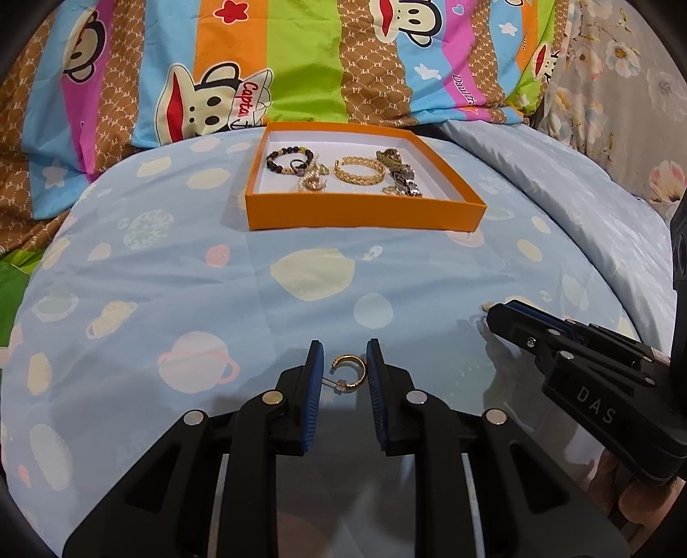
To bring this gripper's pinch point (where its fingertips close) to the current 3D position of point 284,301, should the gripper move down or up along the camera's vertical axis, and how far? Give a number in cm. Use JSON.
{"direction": "up", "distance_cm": 2.1}

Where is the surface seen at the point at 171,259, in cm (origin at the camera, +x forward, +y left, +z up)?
(16.8, 12.8, 1.5)

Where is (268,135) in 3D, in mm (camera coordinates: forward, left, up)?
(303, 99, 188)

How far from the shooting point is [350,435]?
11.2cm

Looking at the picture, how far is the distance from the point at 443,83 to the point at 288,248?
0.58 meters

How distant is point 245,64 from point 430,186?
1.274 feet

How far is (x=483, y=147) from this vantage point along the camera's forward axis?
0.39 meters

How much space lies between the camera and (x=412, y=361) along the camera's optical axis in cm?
14.1

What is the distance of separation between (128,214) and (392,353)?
0.27m

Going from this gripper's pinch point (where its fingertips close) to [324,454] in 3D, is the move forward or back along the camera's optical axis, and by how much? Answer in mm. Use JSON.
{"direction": "back", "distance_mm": 27}

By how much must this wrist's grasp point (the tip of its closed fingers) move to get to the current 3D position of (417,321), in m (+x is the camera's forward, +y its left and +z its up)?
(0.029, -0.046, 0.008)

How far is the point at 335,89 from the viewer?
0.41m

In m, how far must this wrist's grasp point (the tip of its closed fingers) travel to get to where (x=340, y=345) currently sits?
0.01

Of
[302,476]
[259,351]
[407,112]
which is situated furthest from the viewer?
[407,112]

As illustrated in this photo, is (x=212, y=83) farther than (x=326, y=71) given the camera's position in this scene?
No

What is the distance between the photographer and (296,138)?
0.33 metres

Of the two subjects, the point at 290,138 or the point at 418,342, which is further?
the point at 290,138

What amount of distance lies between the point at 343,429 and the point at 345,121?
0.48 meters

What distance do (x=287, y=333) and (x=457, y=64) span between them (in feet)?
2.39

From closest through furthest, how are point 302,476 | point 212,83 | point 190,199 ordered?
point 302,476, point 190,199, point 212,83

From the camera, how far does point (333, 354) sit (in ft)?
0.46

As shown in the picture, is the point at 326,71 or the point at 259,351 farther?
the point at 326,71

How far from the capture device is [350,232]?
207 mm

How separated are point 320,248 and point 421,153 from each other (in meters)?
0.23

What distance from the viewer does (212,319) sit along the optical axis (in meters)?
0.14

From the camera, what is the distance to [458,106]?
47.9 centimetres

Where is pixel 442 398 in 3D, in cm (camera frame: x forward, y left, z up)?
(12.7, -5.4, -6.6)
